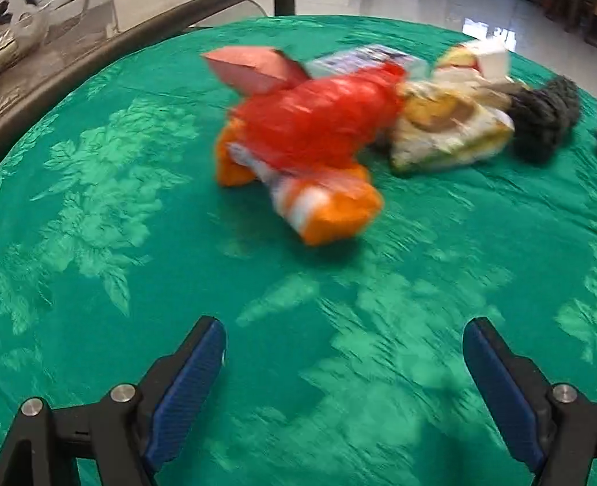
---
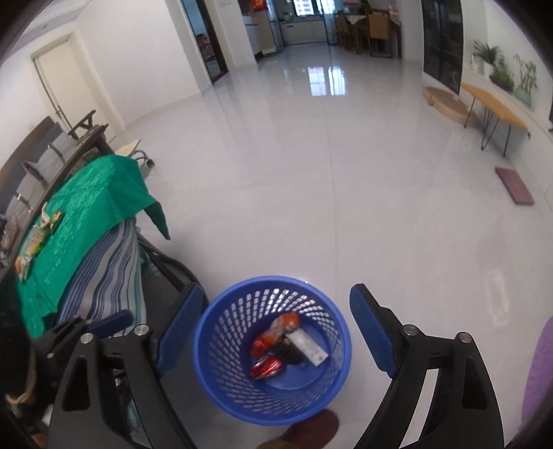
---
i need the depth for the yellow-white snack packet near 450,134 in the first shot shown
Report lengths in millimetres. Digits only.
186
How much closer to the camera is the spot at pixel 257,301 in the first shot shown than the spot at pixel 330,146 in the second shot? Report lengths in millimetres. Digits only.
793
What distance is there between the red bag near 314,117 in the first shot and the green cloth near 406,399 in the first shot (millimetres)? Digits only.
115
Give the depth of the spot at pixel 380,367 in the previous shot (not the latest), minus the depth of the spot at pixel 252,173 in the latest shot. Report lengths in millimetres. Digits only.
-808
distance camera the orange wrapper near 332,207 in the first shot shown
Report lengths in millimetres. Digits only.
144
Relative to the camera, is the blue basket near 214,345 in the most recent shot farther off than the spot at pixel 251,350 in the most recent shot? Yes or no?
No.
